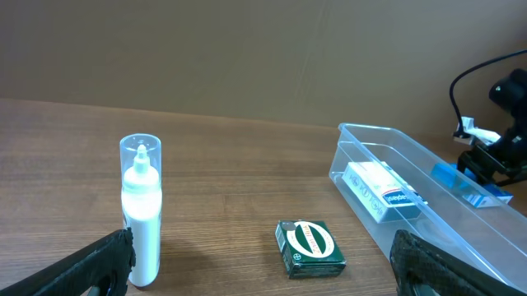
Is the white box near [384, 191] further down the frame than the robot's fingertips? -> No.
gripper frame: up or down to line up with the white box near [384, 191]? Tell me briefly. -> Shift down.
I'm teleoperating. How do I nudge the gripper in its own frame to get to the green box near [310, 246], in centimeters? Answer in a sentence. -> The displacement from the fingertips to the green box near [310, 246] in the end-effector frame is 5.2 centimetres to the right, 15.7 centimetres down and 14.9 centimetres forward.
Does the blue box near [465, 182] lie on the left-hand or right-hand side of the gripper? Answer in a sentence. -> To reach the blue box near [465, 182], the hand has to go right.
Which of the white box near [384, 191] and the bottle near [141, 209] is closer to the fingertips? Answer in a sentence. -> Of the bottle near [141, 209] and the white box near [384, 191], the one the claw is nearest to is the bottle.
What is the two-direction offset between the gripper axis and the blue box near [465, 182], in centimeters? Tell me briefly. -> You'd move 27.9 centimetres to the right and 13.2 centimetres down.
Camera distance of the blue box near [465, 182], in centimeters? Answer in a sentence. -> Relative to the camera, the blue box near [465, 182] sits at a depth of 36.6 centimetres.
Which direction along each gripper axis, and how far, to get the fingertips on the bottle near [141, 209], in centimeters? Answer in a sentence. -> You'd move 9.3 centimetres to the left, 5.8 centimetres down and 9.0 centimetres forward.
